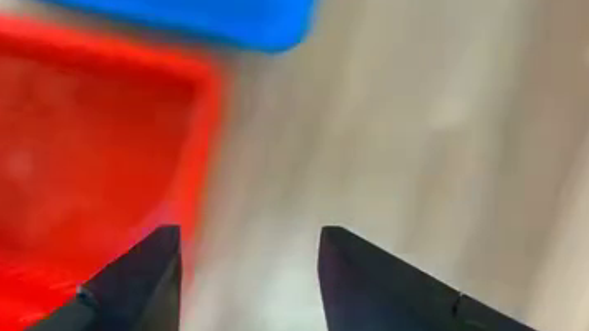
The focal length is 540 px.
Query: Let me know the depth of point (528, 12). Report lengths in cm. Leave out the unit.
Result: 26.8
